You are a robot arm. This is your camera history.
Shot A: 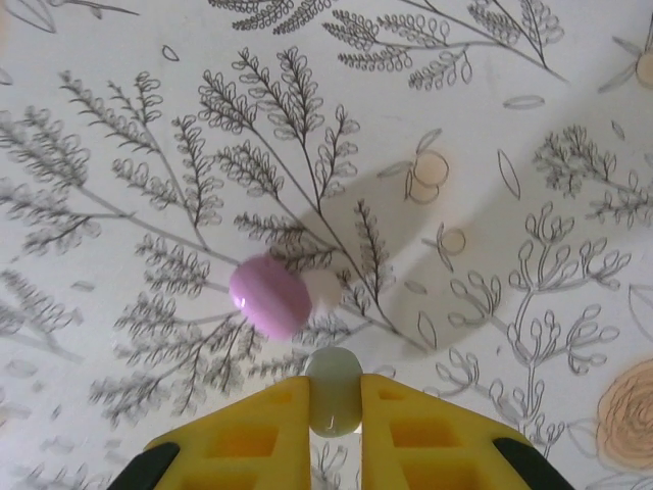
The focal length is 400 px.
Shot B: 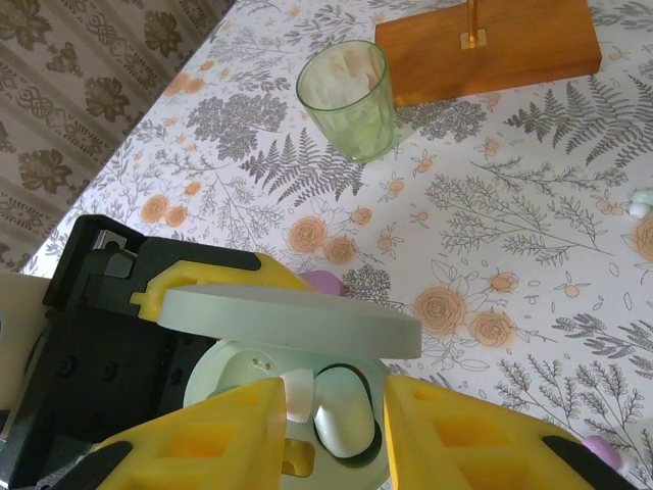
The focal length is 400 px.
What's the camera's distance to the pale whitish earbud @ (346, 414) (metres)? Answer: I'd estimate 0.12 m.
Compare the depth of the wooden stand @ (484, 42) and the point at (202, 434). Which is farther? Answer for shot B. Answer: The wooden stand @ (484, 42) lies farther out.
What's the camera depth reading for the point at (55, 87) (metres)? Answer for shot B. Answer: Its depth is about 0.55 m.
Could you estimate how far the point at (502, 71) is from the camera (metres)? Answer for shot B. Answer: Roughly 0.39 m.
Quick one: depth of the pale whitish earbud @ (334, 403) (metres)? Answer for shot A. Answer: Looks like 0.09 m.
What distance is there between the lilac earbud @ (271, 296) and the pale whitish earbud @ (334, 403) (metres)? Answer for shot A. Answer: approx 0.03 m
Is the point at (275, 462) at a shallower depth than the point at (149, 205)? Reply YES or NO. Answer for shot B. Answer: YES.
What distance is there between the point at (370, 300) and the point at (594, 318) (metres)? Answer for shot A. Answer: Best guess: 0.07 m.
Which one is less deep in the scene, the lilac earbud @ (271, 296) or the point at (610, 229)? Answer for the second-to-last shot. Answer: It's the lilac earbud @ (271, 296).
